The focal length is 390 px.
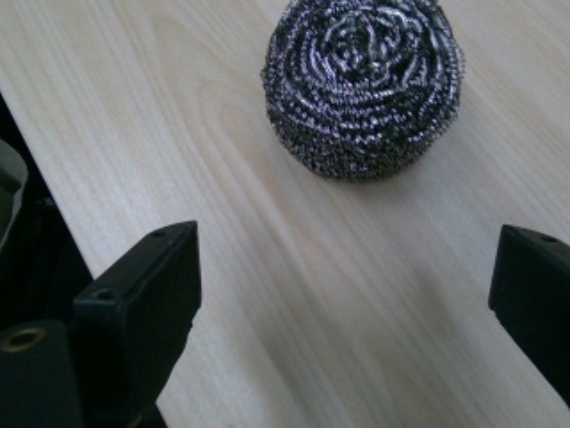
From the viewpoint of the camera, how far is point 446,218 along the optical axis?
12.8 centimetres

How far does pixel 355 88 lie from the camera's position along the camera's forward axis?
102mm

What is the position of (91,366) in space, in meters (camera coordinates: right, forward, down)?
(-0.032, 0.065, 0.025)

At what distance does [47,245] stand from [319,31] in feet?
0.78

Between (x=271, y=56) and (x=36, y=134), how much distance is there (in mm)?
102

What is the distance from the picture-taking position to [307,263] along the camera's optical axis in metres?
0.13

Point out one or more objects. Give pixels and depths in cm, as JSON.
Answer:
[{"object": "scourer", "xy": [362, 84], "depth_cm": 10.2}]

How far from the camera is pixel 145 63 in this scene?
0.16 m

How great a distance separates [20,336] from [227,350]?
0.239 feet

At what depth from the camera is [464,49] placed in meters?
0.14

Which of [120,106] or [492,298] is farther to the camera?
[120,106]

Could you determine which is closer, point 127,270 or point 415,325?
point 127,270

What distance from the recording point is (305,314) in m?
0.13

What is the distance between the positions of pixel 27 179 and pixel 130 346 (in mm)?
261

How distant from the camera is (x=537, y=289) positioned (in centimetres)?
7.5

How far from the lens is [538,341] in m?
0.07

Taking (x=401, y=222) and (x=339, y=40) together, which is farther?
(x=401, y=222)

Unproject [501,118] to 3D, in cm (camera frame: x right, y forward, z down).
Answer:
(7.7, 13.3, -3.4)
